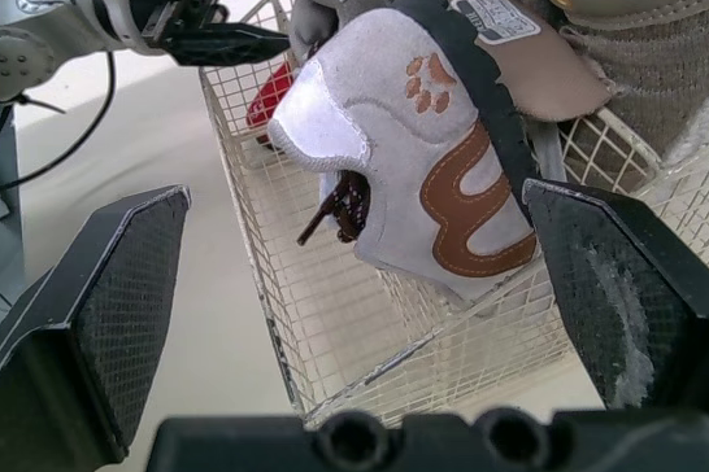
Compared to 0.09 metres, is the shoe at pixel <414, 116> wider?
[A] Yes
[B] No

B

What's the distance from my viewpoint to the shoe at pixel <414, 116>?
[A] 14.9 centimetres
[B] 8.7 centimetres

A

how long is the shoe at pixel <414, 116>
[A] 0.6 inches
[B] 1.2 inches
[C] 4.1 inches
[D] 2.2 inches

C

